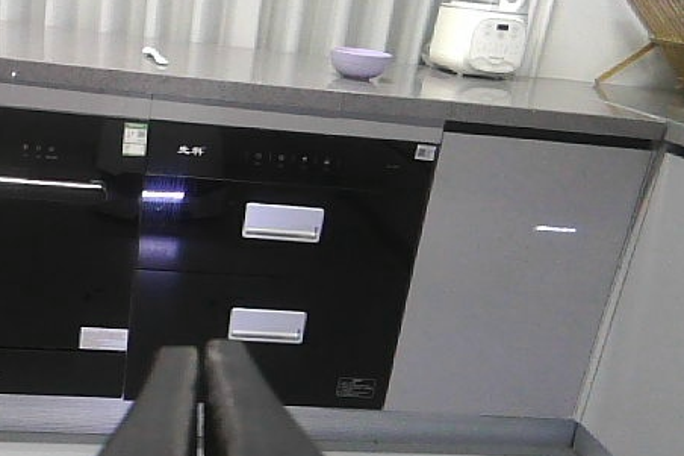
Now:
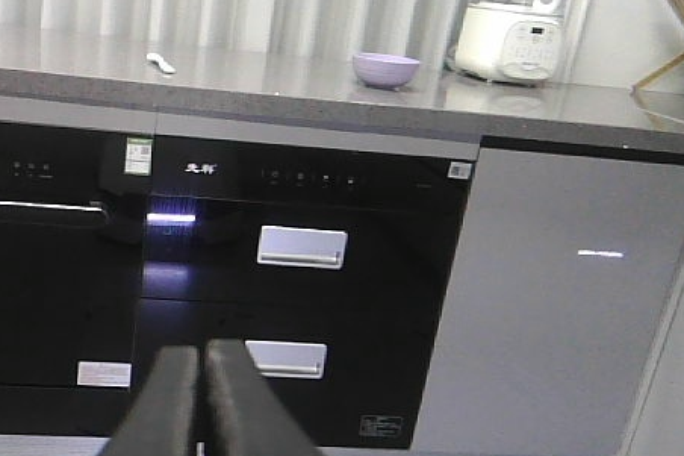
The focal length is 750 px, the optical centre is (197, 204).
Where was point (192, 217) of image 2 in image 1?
[182, 194]
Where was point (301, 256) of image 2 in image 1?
[283, 231]
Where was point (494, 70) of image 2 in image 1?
[463, 64]
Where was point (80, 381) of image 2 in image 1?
[82, 345]
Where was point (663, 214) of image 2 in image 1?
[612, 193]
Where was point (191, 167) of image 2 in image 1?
[182, 149]
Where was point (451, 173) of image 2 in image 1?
[418, 155]
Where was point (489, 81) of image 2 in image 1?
[459, 74]
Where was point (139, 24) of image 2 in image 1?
[136, 22]
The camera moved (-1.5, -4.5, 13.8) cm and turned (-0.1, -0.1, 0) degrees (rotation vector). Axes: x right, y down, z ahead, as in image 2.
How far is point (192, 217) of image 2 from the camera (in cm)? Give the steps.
Same point in image 1: (182, 194)
Lens distortion: small
Corrected for the turn = (182, 194) rotated by (0.1, 0.1, 0) degrees = (183, 193)
Disparity in y = 193 − 217 = -24 px
Pixels from centre = 193 − 204 = -11 px
Depth = (focal length × move down − pixels from centre × move ahead) ÷ disparity = (750 × (-4.5) − (-11) × 13.8) ÷ (-24) = (-3375 − (-151.8)) ÷ (-24) = -3223.2 ÷ (-24) = 134.3 cm
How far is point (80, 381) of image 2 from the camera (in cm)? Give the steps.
Same point in image 1: (82, 345)
Lens distortion: small
Corrected for the turn = (82, 345) rotated by (0.1, 0.1, 0) degrees = (83, 344)
Disparity in y = 344 − 381 = -37 px
Pixels from centre = 344 − 204 = 140 px
Depth = (focal length × move down − pixels from centre × move ahead) ÷ disparity = (750 × (-4.5) − 140 × 13.8) ÷ (-37) = (-3375 − 1932) ÷ (-37) = -5307 ÷ (-37) = 143.4 cm
